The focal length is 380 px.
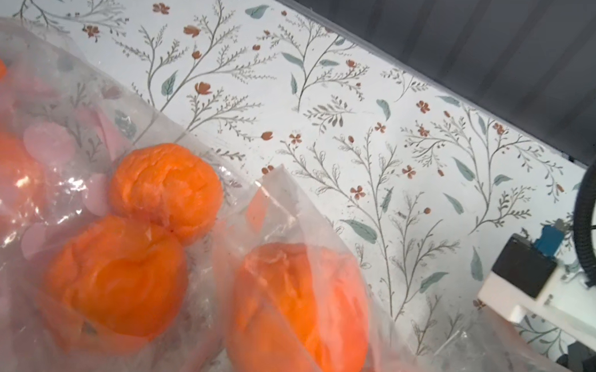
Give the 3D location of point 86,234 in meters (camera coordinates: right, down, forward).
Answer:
(-0.112, 0.025, 0.223)

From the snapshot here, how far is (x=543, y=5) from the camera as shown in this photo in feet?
1.313

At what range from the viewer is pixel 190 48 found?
0.401 meters

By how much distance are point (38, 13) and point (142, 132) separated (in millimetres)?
155

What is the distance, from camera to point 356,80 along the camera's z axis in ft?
1.395

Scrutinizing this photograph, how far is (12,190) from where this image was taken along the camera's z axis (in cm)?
23.8

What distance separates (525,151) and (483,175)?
7.8cm

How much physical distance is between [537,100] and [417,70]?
16.1cm

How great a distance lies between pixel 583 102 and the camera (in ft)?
1.463

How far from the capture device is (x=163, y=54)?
0.390m

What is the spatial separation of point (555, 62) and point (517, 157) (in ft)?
0.414

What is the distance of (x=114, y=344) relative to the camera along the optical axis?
0.212 metres

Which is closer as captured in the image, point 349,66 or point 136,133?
point 136,133

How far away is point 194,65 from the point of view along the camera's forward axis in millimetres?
390

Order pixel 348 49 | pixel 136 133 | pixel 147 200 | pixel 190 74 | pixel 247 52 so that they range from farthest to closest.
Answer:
pixel 348 49
pixel 247 52
pixel 190 74
pixel 136 133
pixel 147 200

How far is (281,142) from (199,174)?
0.375 feet

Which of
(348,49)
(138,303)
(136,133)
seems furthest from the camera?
(348,49)

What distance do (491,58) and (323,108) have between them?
244 mm

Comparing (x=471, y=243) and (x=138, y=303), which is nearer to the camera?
(x=138, y=303)

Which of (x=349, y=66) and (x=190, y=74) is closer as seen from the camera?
(x=190, y=74)

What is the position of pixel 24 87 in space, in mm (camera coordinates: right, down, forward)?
(-170, -58, 270)

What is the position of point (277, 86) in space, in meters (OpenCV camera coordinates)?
(-0.018, -0.093, 0.396)

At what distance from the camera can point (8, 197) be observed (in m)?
0.237
